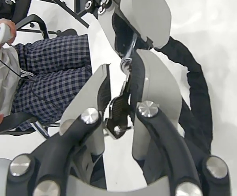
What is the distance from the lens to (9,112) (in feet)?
2.542

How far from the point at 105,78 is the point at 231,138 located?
0.278 meters

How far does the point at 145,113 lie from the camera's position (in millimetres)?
85

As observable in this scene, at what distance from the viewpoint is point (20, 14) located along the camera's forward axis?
5.546ft

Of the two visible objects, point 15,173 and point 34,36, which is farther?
point 34,36

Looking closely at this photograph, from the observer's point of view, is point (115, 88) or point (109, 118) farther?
point (115, 88)

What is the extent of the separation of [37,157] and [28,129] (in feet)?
2.977

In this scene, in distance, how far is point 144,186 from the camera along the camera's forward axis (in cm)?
36.7

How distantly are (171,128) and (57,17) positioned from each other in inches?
88.61

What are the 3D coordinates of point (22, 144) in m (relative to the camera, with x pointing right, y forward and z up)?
(-0.739, 1.508, -0.347)

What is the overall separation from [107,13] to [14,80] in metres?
0.736

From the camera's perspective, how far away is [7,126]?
27.42 inches

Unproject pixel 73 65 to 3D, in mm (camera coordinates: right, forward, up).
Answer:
(-191, 777, 137)

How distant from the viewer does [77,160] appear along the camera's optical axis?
0.077m

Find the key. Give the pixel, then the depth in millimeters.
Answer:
(118, 111), 130 millimeters

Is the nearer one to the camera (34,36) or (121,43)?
(121,43)

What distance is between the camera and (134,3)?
11.5cm

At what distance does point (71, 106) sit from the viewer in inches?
3.70
